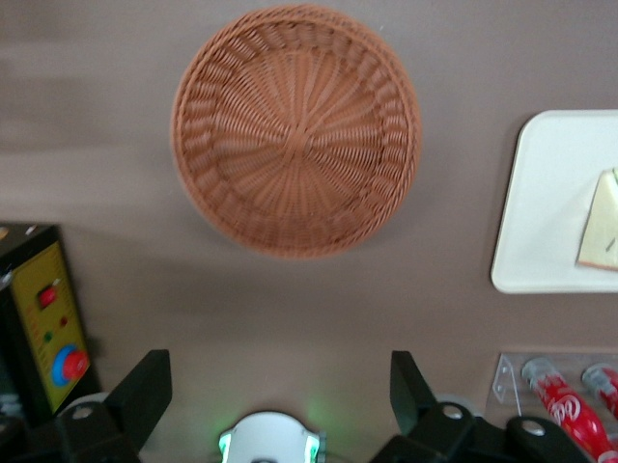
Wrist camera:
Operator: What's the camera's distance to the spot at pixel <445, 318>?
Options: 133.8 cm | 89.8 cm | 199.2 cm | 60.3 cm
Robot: 60.3 cm
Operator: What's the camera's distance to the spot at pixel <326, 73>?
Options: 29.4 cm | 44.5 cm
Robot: 44.5 cm
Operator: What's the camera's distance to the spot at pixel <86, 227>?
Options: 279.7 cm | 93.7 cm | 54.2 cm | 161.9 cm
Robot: 54.2 cm
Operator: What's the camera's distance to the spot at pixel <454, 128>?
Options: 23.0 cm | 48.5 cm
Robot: 48.5 cm
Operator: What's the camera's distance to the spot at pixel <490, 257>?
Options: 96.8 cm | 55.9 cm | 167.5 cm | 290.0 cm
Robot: 55.9 cm
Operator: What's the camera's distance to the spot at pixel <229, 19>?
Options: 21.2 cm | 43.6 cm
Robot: 43.6 cm
